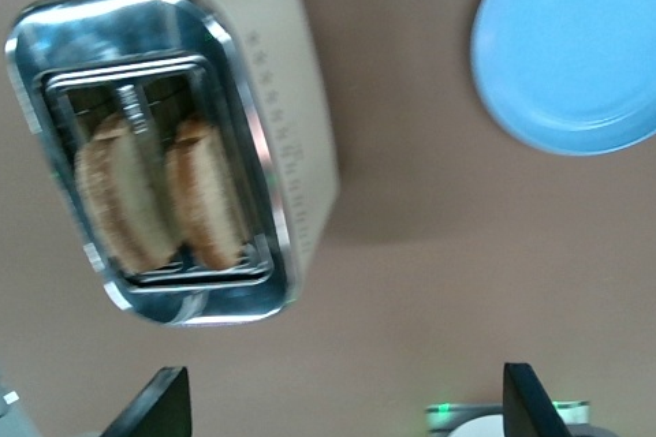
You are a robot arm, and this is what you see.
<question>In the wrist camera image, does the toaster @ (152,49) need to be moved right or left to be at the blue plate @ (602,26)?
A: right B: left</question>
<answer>A</answer>
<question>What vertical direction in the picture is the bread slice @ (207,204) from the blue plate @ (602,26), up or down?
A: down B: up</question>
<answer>A</answer>
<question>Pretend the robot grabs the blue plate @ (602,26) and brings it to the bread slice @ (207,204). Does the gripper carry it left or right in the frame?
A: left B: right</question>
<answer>A</answer>
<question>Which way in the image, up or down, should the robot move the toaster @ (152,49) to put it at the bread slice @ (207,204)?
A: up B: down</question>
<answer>B</answer>
